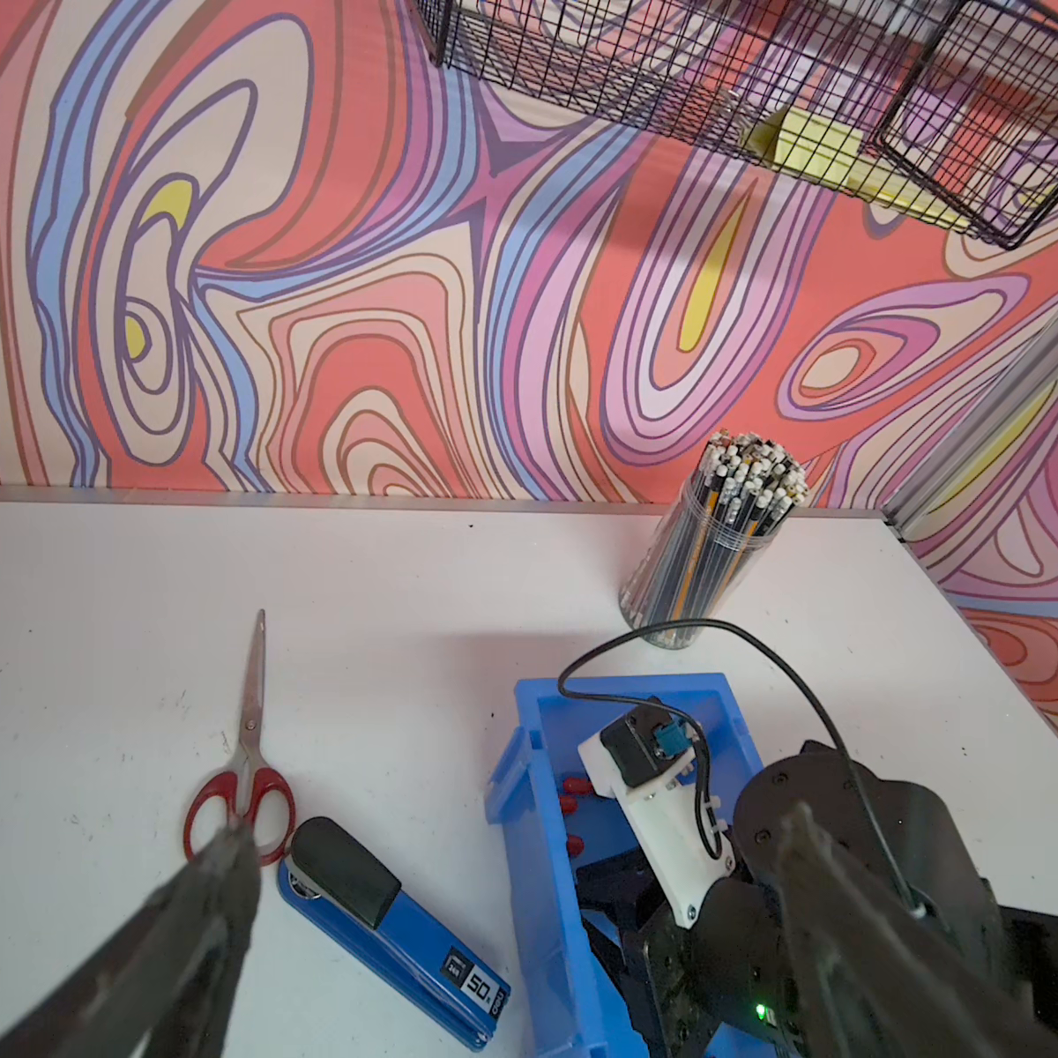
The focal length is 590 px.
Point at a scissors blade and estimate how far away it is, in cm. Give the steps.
Position in the image: (258, 637)
Opposite edges: (249, 747), (259, 610)
Apparent span = √((259 - 249)² + (747 - 610)²) = 137 px
Physical span ≈ 10.1 cm
Depth = focal length × physical span / apparent span = 590 × 10.1 / 137 = 43.5 cm
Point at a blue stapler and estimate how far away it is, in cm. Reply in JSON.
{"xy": [341, 887], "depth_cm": 31.6}
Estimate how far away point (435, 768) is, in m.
0.431
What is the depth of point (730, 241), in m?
0.522
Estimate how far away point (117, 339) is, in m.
0.451
